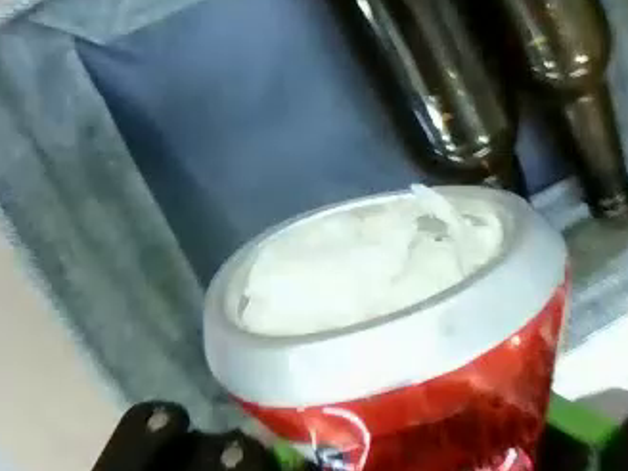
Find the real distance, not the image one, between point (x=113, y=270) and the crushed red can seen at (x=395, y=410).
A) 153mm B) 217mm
B)

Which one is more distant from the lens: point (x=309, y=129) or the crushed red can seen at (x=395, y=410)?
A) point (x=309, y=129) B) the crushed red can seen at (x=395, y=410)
A)

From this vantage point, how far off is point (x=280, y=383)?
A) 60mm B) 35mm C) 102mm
C)

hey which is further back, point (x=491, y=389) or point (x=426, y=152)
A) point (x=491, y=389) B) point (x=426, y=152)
B)

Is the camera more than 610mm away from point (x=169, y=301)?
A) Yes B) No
B)

